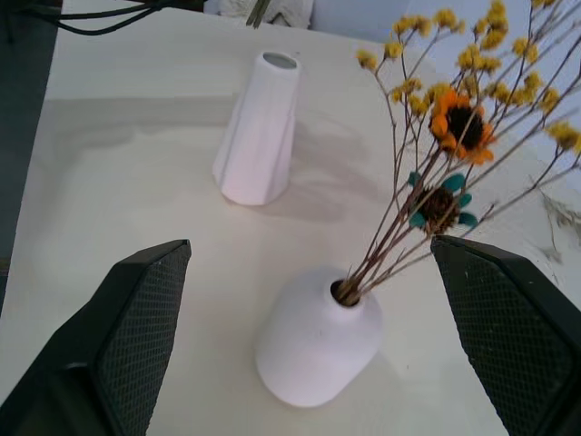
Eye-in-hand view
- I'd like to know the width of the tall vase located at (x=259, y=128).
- 6.3 cm
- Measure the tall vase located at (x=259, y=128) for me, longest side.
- 14.6 cm
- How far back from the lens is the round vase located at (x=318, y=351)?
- 20.8 cm
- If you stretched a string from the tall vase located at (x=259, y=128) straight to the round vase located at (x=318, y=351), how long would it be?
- 19.9 cm
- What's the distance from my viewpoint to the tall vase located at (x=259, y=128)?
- 32.4 cm
